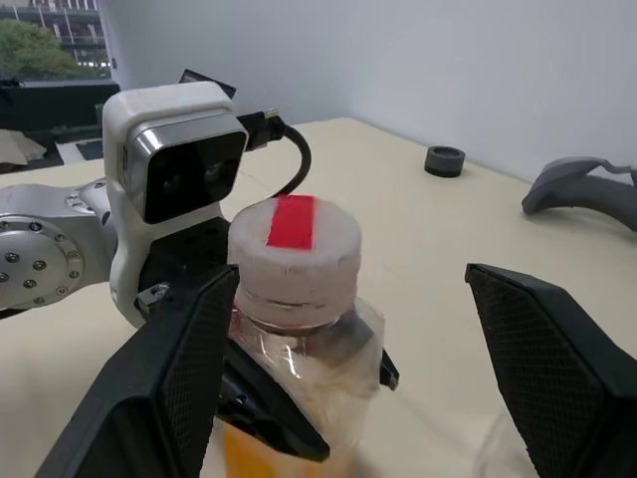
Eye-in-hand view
the spot at (272, 419) distance to camera	11.0 cm.
sensor-to-spot at (528, 201) distance	53.8 cm.
the spot at (146, 305) camera depth	16.2 cm.
